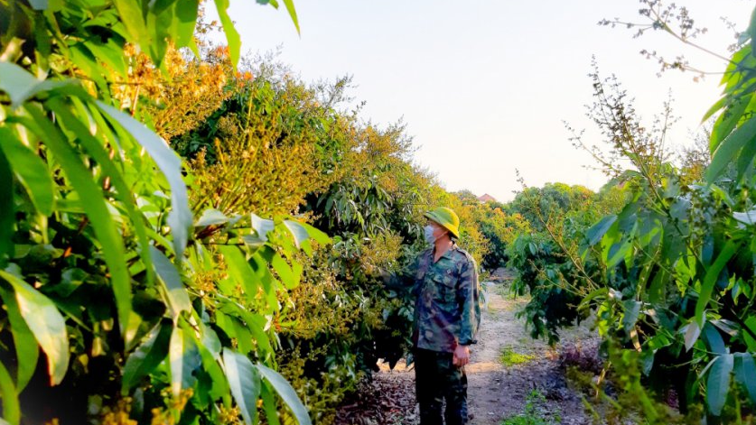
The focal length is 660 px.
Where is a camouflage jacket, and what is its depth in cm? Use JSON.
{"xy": [446, 300], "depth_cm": 409.0}
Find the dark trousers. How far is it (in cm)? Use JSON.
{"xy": [434, 399], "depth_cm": 414.6}
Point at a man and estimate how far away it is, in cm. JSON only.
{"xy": [444, 339], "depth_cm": 405.9}
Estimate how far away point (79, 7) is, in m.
1.371
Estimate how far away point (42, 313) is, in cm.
120.1
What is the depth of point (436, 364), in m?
4.100
